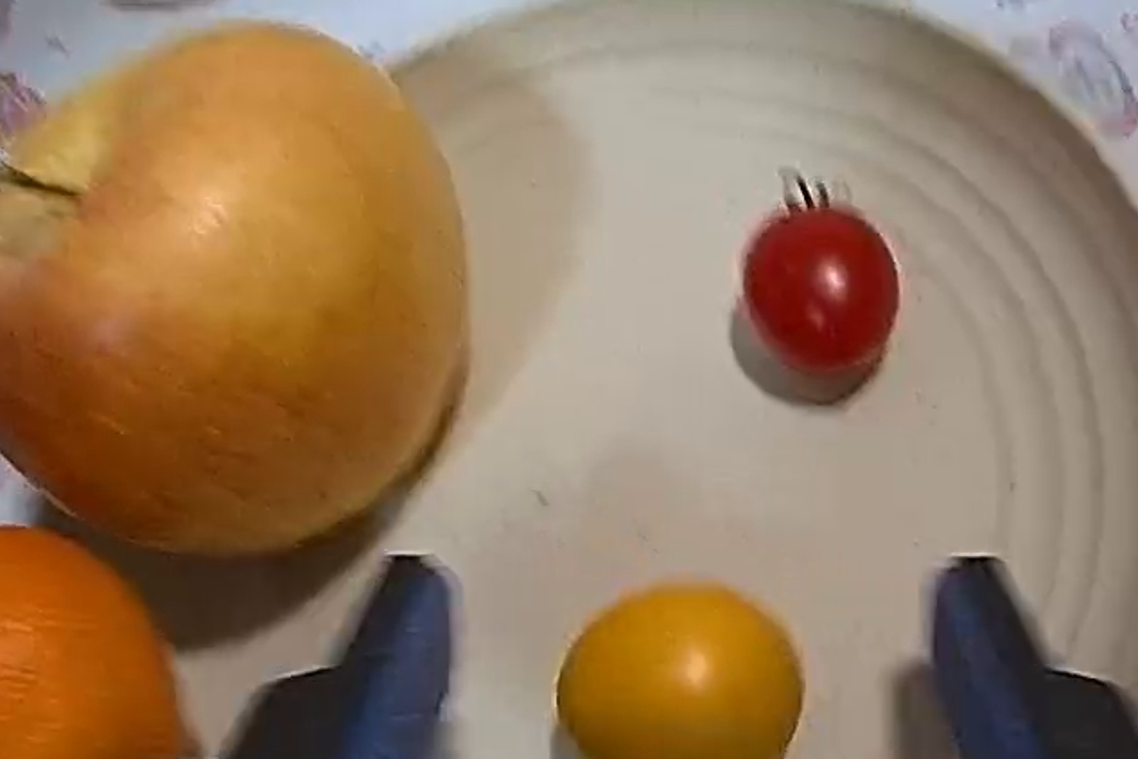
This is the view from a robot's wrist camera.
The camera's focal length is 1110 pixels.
[request] If the red cherry tomato @ [821, 289] were slid straight up to the top edge of the photo, would it still be in the left half? Answer in JSON.
[reply] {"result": "no"}
[request] Turning the camera which way, right or left, would fail to move the red cherry tomato @ [821, 289] toward the centre of the frame? Answer in JSON.
[reply] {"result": "left"}
